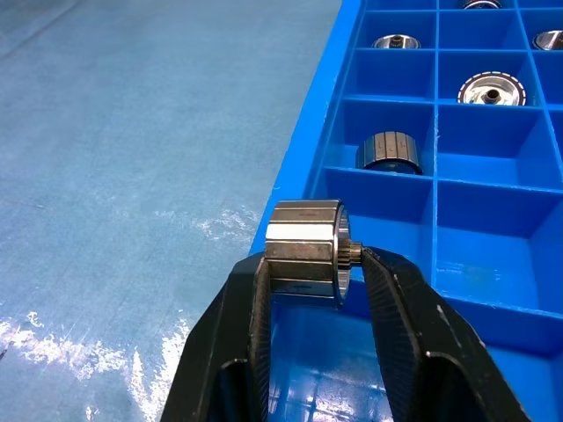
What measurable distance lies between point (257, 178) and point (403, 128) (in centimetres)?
9.3

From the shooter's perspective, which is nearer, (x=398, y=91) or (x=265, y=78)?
(x=398, y=91)

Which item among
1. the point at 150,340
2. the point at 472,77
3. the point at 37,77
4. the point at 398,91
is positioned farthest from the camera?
the point at 37,77

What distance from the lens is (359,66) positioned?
23.8 cm

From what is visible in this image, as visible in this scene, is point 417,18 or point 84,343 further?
point 417,18

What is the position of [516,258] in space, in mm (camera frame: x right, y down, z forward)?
(109, 21, 160)

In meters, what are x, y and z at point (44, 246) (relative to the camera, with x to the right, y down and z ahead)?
(-0.146, 0.021, 0.211)

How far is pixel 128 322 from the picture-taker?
17.3cm

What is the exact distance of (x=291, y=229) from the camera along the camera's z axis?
0.316 ft

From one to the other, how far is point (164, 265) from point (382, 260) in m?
0.139

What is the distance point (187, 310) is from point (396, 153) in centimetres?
12.9

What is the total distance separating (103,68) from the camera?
1.134 feet

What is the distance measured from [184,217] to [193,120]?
0.318 feet

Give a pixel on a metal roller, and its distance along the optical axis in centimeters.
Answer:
[304,251], 9.4 centimeters

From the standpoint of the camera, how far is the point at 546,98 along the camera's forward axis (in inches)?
8.57

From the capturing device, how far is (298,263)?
9.4 centimetres

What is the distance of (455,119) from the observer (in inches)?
7.40

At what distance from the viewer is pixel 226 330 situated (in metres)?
0.066
